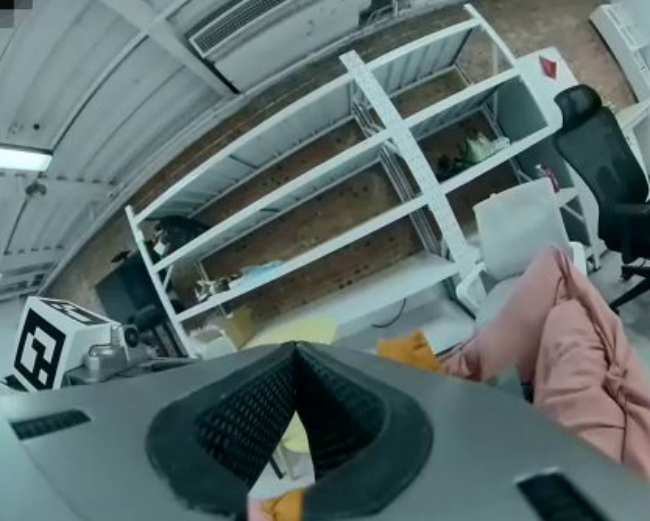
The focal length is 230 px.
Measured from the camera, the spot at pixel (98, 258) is 2.5 metres away.
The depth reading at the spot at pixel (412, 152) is 1.2 metres.
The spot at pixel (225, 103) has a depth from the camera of 1.8 metres.
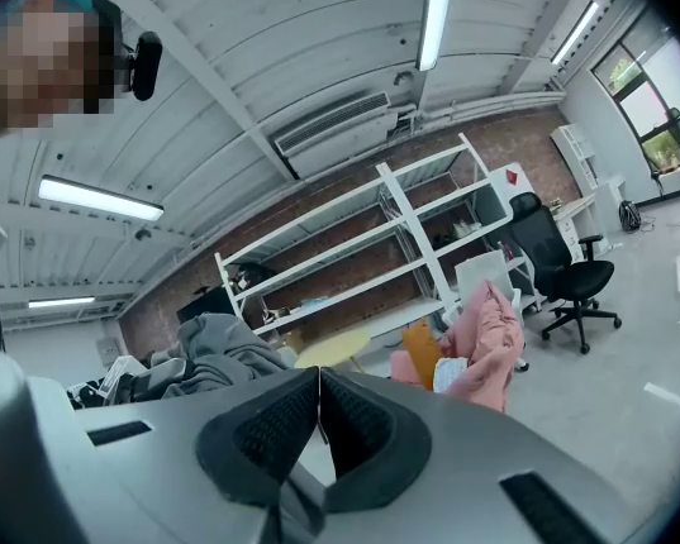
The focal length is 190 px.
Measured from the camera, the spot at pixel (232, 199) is 2.5 metres away.
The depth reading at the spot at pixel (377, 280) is 1.8 metres.
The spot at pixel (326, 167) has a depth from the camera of 2.4 metres.
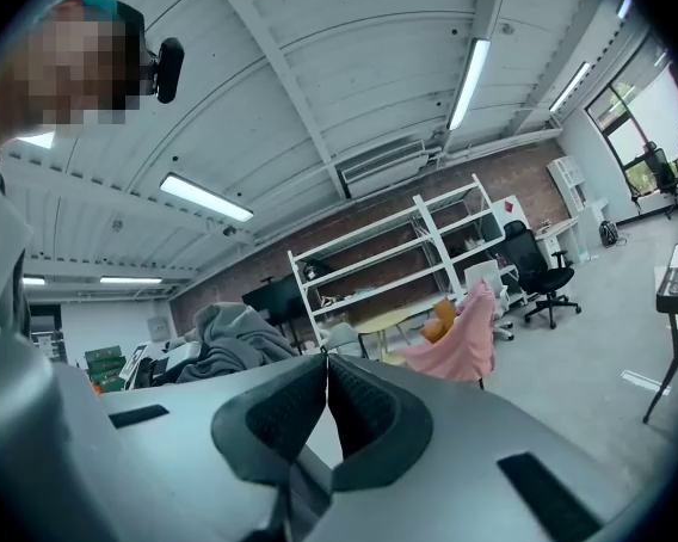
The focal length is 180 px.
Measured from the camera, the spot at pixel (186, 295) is 4.0 metres away.
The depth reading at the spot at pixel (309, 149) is 2.0 metres.
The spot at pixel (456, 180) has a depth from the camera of 2.9 metres.
